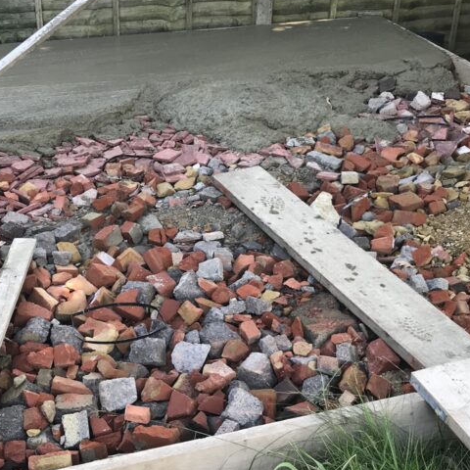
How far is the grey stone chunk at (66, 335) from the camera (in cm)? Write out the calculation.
Edges: (49, 334), (83, 341)
Physical size ≈ 13.8 cm
Size in pixels = √((83 − 49)² + (341 − 334)²) = 35 px
Focal length ≈ 790 px
Distance from the camera = focal length × physical size ÷ size in pixels = 790 × 13.8 ÷ 35 = 311.5 cm
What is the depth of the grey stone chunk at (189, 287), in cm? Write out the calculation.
Edges: (190, 271), (189, 300)
Physical size ≈ 12.9 cm
Size in pixels = √((190 − 189)² + (300 − 271)²) = 29 px
Distance from the camera = focal length × physical size ÷ size in pixels = 790 × 12.9 ÷ 29 = 351.4 cm
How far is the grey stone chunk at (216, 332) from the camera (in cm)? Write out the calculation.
Edges: (210, 310), (235, 339)
Physical size ≈ 15.5 cm
Size in pixels = √((235 − 210)² + (339 − 310)²) = 38 px
Distance from the camera = focal length × physical size ÷ size in pixels = 790 × 15.5 ÷ 38 = 322.2 cm
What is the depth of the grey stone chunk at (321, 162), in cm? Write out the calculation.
Edges: (306, 156), (341, 166)
Physical size ≈ 21.0 cm
Size in pixels = √((341 − 306)² + (166 − 156)²) = 36 px
Distance from the camera = focal length × physical size ÷ size in pixels = 790 × 21.0 ÷ 36 = 460.8 cm
